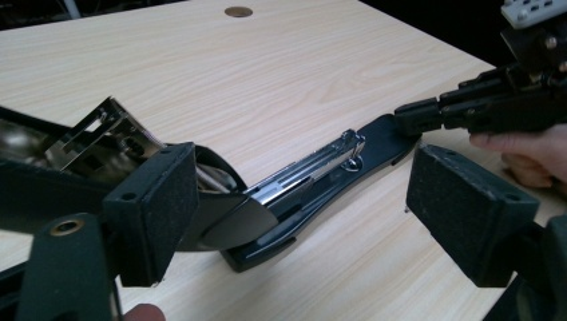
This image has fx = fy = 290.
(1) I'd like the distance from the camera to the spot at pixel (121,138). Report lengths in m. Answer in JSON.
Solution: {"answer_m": 0.104}
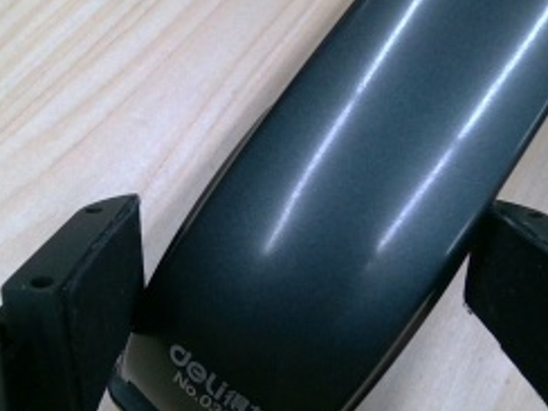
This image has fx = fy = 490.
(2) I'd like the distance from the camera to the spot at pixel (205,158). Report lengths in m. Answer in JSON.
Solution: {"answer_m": 0.152}
